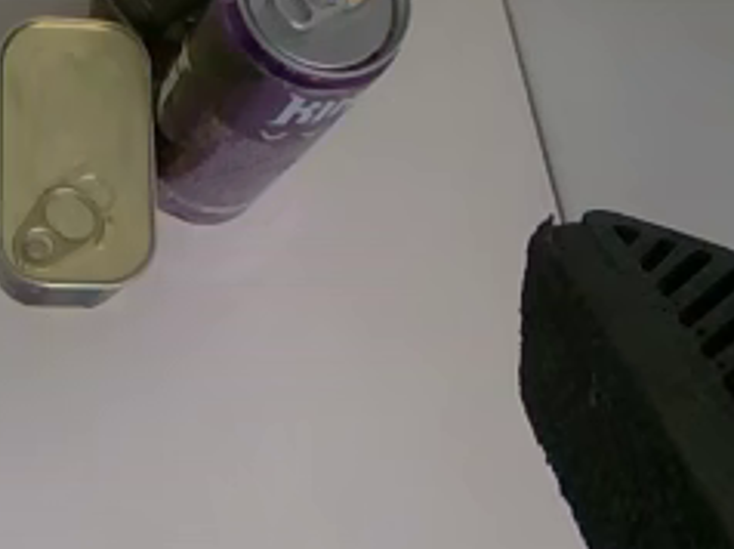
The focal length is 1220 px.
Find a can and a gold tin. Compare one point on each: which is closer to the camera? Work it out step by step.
Can: pixel (303, 23), depth ≈ 35.1 cm
Gold tin: pixel (78, 131), depth ≈ 43.5 cm
Comparison: 35.1 < 43.5
Answer: can
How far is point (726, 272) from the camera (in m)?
0.092
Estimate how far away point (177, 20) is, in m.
0.431
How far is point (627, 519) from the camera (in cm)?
8.6
